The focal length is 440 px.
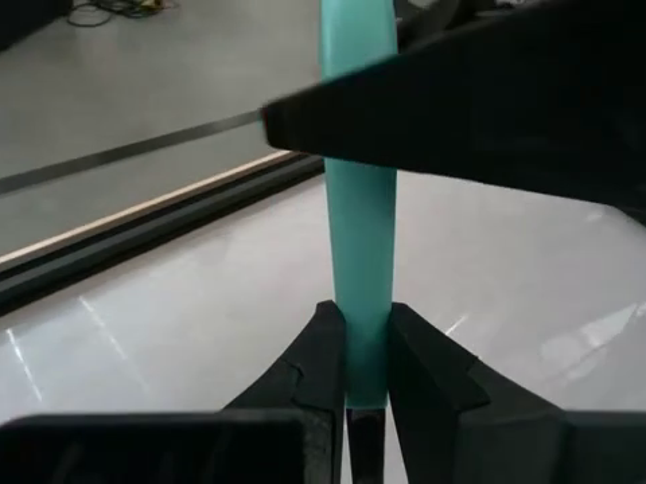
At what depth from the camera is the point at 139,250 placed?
28.4 centimetres

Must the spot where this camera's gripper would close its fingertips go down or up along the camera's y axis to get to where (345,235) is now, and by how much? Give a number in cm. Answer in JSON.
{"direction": "up", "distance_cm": 2.1}

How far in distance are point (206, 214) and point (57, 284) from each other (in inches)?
4.07

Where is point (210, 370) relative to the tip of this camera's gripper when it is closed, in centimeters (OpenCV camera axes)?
(-7.4, 5.2, 13.4)

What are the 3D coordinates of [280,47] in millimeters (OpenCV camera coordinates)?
(-242, -1105, 2481)

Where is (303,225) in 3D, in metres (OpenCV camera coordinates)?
(-0.015, -0.013, 0.335)

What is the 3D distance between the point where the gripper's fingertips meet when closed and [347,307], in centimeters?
1.6

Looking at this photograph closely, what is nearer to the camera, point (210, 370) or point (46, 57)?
point (210, 370)

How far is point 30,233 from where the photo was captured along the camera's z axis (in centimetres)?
130.3

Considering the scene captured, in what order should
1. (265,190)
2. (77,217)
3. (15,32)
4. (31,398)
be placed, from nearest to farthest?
(31,398) < (265,190) < (77,217) < (15,32)

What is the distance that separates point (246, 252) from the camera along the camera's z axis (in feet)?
1.003

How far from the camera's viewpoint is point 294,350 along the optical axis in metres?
0.078

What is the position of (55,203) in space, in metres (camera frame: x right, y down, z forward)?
(-0.860, -0.123, 1.397)

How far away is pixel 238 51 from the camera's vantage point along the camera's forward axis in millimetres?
2334

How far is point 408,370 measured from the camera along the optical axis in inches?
3.19

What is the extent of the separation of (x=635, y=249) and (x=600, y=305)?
109 mm

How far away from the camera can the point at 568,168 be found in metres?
0.066

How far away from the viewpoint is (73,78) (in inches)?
73.25

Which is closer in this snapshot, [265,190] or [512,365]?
[512,365]

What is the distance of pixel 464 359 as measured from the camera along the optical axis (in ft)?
0.242

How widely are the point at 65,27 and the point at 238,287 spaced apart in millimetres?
2444

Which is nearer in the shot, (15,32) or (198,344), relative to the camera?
(198,344)

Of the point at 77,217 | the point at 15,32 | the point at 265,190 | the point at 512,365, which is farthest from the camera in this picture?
the point at 15,32

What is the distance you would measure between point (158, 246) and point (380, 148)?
24.4 centimetres

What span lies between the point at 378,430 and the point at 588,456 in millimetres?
69

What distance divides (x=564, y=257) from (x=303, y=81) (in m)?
2.099

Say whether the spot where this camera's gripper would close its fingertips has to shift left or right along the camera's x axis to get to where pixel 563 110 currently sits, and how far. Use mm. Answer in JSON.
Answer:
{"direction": "right", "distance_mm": 25}
